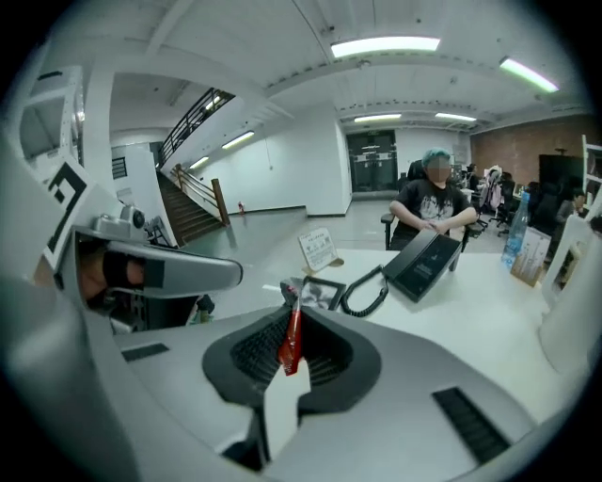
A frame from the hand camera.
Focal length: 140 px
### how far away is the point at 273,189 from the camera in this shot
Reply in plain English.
4.08 meters, roughly.

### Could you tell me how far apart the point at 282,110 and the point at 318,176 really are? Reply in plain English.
Estimated: 1.75 meters.

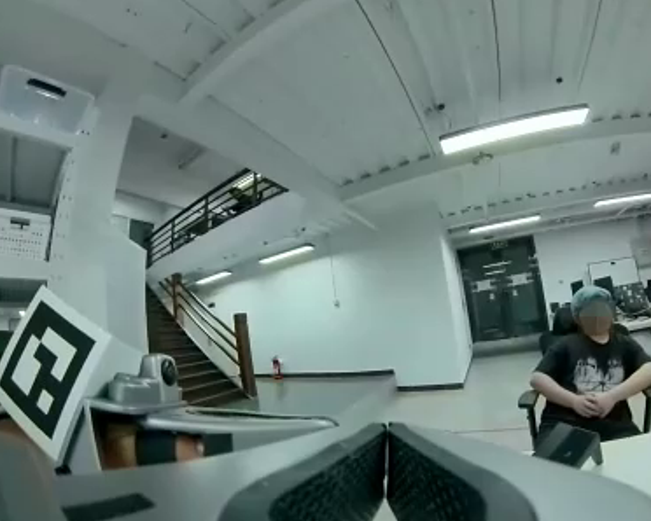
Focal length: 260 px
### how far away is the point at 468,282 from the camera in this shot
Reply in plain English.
5.17 meters, roughly.

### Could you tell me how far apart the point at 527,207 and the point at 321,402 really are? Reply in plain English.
Estimated: 4.51 meters.

